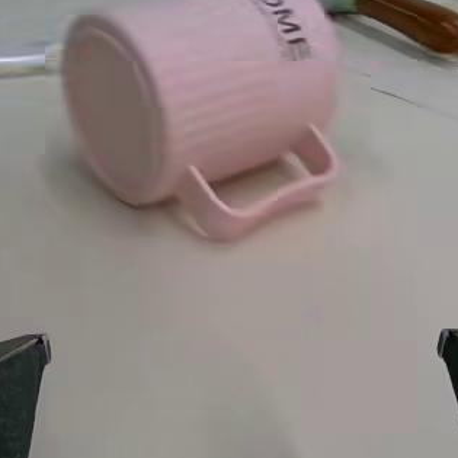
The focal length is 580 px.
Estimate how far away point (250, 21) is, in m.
0.225
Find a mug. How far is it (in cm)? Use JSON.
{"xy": [195, 101], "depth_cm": 20.9}
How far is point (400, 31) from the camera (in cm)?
48.3
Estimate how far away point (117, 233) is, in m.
0.239
